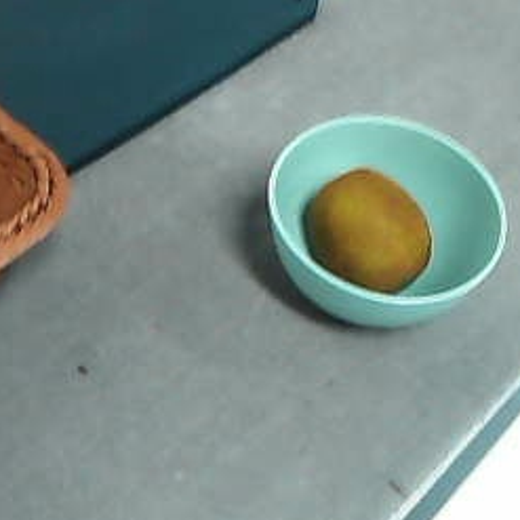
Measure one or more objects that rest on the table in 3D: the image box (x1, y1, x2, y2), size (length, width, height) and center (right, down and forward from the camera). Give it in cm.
mint green bowl: [267, 116, 507, 328]; [12.0, 11.5, 5.0]; [6.2, -1.3, 50.0] cm

